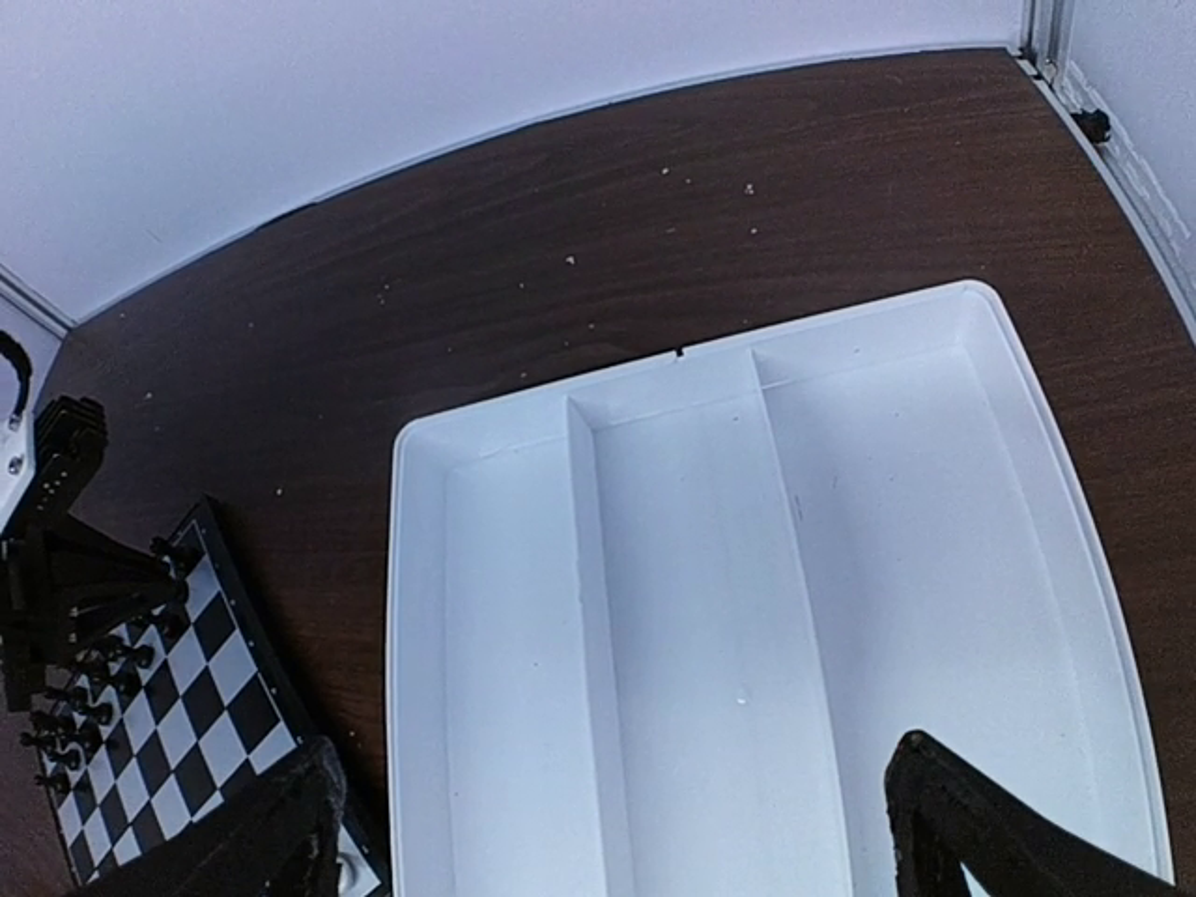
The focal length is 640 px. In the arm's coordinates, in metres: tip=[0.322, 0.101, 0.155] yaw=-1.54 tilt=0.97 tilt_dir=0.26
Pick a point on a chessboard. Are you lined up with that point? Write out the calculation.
Chessboard: pixel (206, 711)
Spot straight below the gripper: (737, 771)
Offset right in the picture: about -0.277 m
Offset up in the picture: about 0.014 m
Picture right, in the arm's axes = (cos(yaw), sin(yaw)) = (cos(-1.54), sin(-1.54)) = (0.031, -1.000)
Picture up, in the arm's axes = (-sin(yaw), cos(yaw)) = (1.000, 0.031)
Move = offset right * picture right + offset up * picture up = -0.277 * (0.031, -1.000) + 0.014 * (1.000, 0.031) = (0.005, 0.277) m
Goal = tip + move = (0.322, 0.101) + (0.005, 0.277) = (0.327, 0.378) m
Length of the move = sqrt(0.005^2 + 0.277^2) = 0.277 m
Lined up (within 0.02 m)? 0.277 >= 0.02, so no
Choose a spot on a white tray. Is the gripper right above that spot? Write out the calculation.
White tray: pixel (692, 578)
Spot straight below the gripper: (737, 771)
Offset right in the picture: about -0.013 m
Offset up in the picture: about 0.078 m
Picture right, in the arm's axes = (cos(yaw), sin(yaw)) = (cos(-1.54), sin(-1.54)) = (0.031, -1.000)
Picture up, in the arm's axes = (-sin(yaw), cos(yaw)) = (1.000, 0.031)
Move = offset right * picture right + offset up * picture up = -0.013 * (0.031, -1.000) + 0.078 * (1.000, 0.031) = (0.078, 0.015) m
Goal = tip + move = (0.322, 0.101) + (0.078, 0.015) = (0.400, 0.116) m
Length of the move = sqrt(0.078^2 + 0.015^2) = 0.079 m
Lined up (within 0.02 m)? 0.079 >= 0.02, so no
